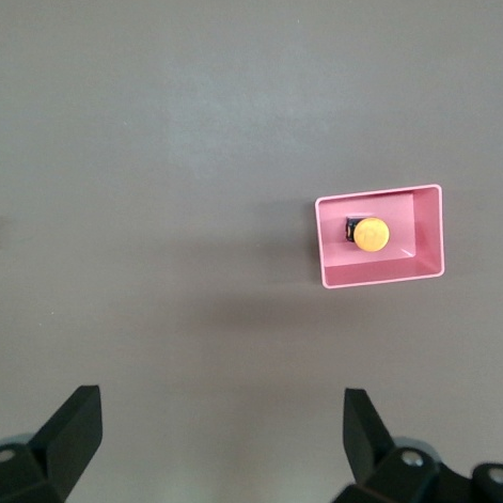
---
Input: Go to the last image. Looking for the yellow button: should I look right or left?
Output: right
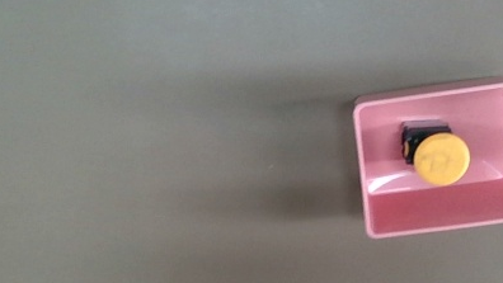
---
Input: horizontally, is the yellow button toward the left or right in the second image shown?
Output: right
